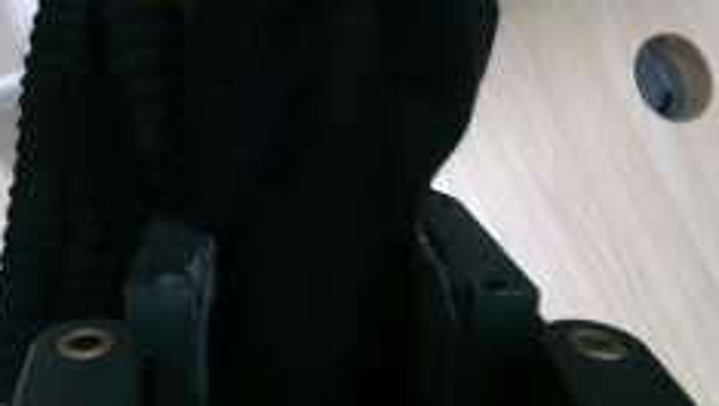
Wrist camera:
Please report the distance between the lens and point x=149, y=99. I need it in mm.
96 millimetres
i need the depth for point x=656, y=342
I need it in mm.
364 millimetres
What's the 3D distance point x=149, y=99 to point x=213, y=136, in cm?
1.5 centimetres
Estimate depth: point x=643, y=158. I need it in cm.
37.5 centimetres
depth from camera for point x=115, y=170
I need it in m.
0.108 metres
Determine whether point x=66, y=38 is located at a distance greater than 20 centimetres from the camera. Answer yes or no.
no
